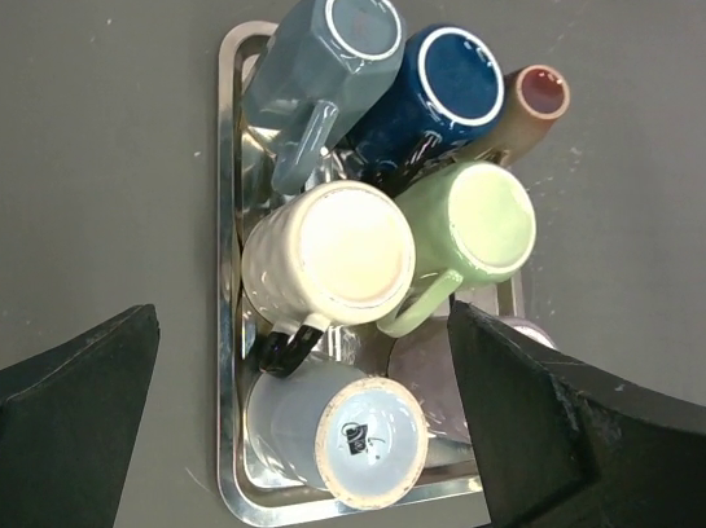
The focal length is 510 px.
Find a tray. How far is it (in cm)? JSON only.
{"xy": [267, 500], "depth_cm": 32.2}
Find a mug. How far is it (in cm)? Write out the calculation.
Location: (470, 218)
Endpoints: (413, 187), (466, 286)
Span in pixels = √((466 - 413)² + (286 - 187)²) = 112 px
True span ≈ 7.3 cm
Distance = focal length × true span / span in pixels = 510 × 7.3 / 112 = 33.2 cm
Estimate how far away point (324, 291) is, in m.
0.27
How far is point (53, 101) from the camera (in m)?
0.32
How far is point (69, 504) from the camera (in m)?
0.10
